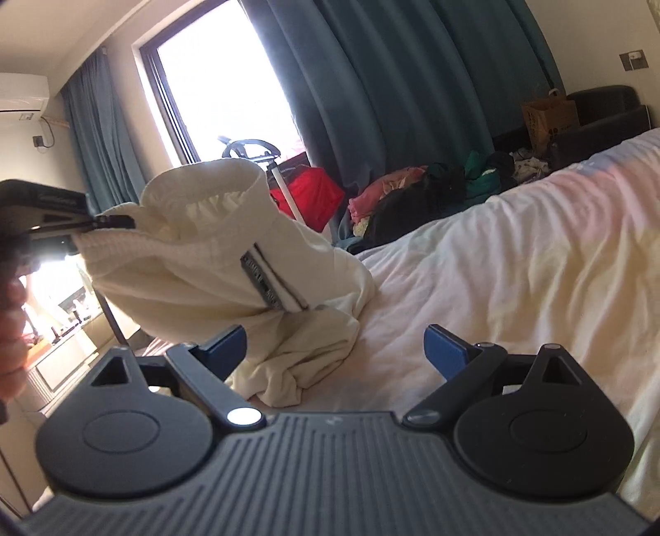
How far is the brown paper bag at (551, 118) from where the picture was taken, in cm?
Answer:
That's 105.8 centimeters.
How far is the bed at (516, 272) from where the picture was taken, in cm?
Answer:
That's 34.1 centimeters.
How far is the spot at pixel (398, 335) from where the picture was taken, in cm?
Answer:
That's 34.3 centimeters.
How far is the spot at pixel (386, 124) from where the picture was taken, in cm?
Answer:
That's 142.8 centimeters.
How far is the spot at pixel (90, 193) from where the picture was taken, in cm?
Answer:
That's 161.0 centimeters.
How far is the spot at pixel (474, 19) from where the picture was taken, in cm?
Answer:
That's 116.2 centimeters.
